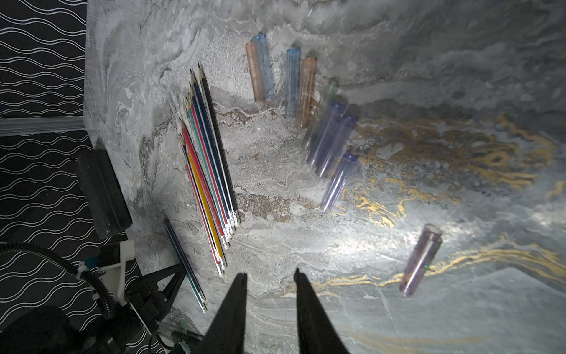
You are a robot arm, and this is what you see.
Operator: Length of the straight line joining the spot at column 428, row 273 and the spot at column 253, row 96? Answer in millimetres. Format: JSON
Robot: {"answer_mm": 186}
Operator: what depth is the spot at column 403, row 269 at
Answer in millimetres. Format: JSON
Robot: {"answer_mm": 141}
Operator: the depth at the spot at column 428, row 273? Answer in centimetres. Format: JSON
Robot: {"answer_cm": 13.2}
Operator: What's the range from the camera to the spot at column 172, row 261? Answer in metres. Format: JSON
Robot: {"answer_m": 0.443}
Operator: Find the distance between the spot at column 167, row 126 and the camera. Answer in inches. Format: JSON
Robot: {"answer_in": 12.4}
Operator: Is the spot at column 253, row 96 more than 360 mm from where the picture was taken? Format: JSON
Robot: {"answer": false}
